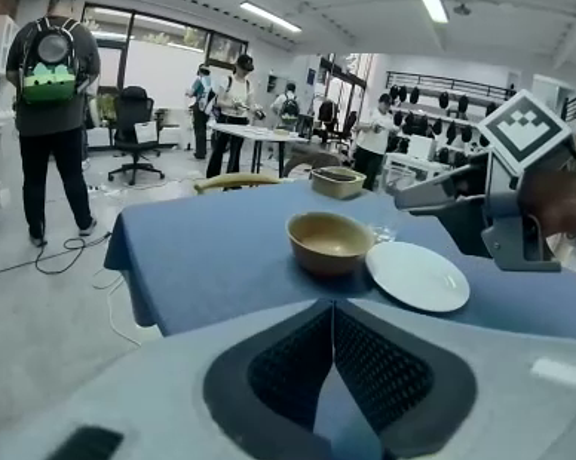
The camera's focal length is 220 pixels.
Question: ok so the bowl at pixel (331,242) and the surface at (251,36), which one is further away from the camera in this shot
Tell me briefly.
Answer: The surface at (251,36) is more distant.

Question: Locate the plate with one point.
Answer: (419,276)

